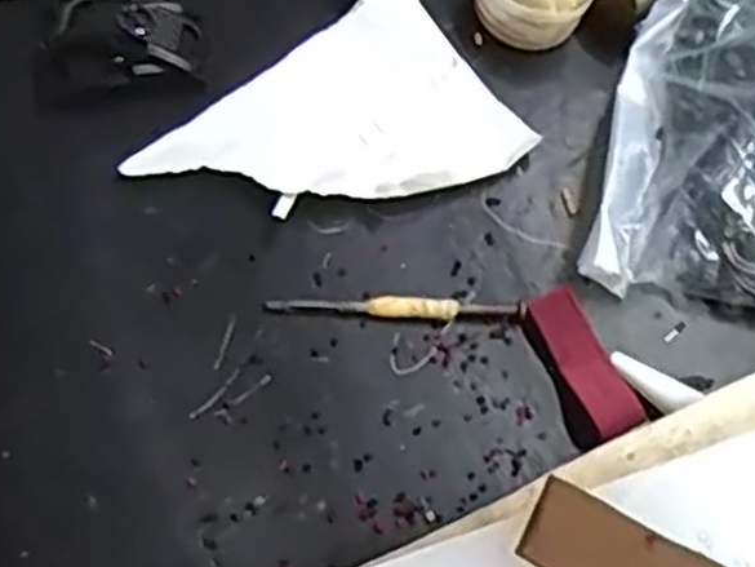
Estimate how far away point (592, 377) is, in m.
0.342
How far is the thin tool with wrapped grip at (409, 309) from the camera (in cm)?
35.7
